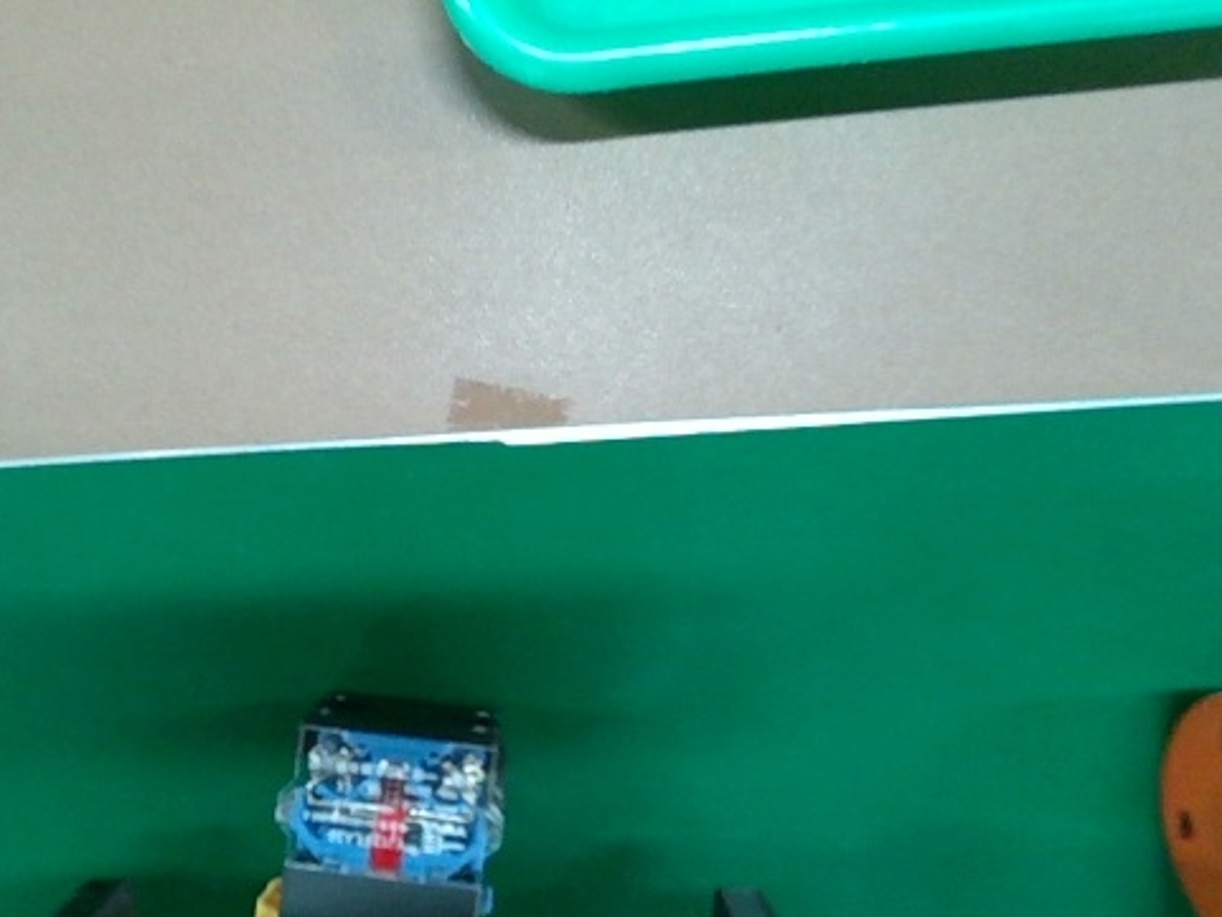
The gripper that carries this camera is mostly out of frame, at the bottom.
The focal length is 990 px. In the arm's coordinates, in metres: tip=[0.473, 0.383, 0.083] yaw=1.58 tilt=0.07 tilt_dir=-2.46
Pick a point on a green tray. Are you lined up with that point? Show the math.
Green tray: at (567, 16)
Going straight down, the gripper lands at: (431, 913)
Gap right in the image ≈ 0.028 m
Gap up in the image ≈ 0.183 m
Image right, in the arm's axes = (cos(yaw), sin(yaw)) = (cos(1.58), sin(1.58)) = (-0.009, 1.000)
Image up, in the arm's axes = (-sin(yaw), cos(yaw)) = (-1.000, -0.009)
Move = gap right × image right + gap up × image up = 0.028 × (-0.009, 1.000) + 0.183 × (-1.000, -0.009) = (-0.183, 0.026) m
New position = tip + move = (0.473, 0.383) + (-0.183, 0.026) = (0.290, 0.409) m
Length of the move = √((-0.183)² + 0.026²) = 0.185 m
Lined up (within 0.02 m)? 0.185 ≥ 0.02, so no
